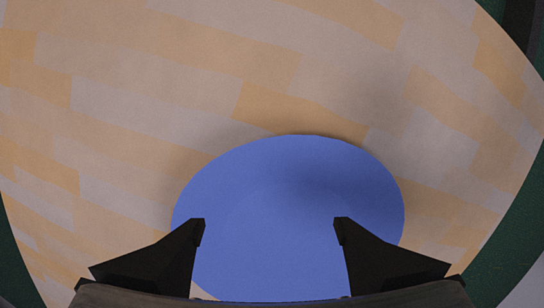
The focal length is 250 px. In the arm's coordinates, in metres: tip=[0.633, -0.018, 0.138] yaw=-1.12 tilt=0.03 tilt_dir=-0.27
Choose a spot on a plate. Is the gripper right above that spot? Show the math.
Plate: at (286, 217)
Where the gripper would land: (265, 128)
Error right in the picture ≈ 0.020 m
Error up in the picture ≈ -0.098 m
Picture right, in the arm's axes = (cos(yaw), sin(yaw)) = (cos(-1.12), sin(-1.12)) = (0.436, -0.900)
Picture up, in the arm's axes = (-sin(yaw), cos(yaw)) = (0.900, 0.436)
Move = error right * picture right + error up * picture up = 0.020 * (0.436, -0.900) + (-0.098) * (0.900, 0.436) = (-0.079, -0.061) m
New position = tip + move = (0.633, -0.018) + (-0.079, -0.061) = (0.554, -0.079) m
Distance to move = sqrt((-0.079)^2 + (-0.061)^2) = 0.100 m
Lined up (within 0.02 m)? 0.100 >= 0.02, so no
